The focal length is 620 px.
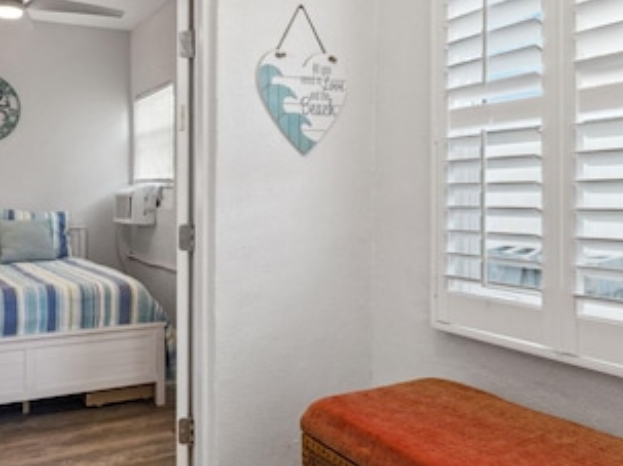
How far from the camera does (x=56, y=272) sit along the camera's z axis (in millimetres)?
3996

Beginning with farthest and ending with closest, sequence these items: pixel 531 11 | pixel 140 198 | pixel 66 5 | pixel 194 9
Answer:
pixel 140 198 → pixel 66 5 → pixel 194 9 → pixel 531 11

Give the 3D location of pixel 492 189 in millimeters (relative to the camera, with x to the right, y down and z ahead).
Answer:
(558, -142, 2046)

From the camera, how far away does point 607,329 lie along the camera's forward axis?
176 cm

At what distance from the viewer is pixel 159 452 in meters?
2.92

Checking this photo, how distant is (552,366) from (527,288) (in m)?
0.24

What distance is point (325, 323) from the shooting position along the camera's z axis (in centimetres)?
257

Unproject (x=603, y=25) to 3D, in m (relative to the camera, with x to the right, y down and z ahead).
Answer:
(0.76, -0.55, 1.71)

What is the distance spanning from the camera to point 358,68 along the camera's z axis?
257 centimetres

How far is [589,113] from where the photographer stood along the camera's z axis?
177cm

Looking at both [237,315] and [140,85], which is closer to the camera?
[237,315]

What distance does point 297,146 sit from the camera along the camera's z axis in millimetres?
2446

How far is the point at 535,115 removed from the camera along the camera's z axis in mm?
1912

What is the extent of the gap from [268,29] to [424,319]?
1.24 metres

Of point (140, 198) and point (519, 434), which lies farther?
point (140, 198)

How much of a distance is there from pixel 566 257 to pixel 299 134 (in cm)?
106

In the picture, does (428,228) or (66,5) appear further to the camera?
(66,5)

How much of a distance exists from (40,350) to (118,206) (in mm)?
2486

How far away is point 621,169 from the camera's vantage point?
1.69 m

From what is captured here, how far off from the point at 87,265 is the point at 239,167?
8.04 ft

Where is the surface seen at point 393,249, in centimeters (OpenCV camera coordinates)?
(31, 6, 255)

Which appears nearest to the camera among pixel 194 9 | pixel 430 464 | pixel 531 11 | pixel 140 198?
pixel 430 464

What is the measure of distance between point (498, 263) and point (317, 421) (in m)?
0.75
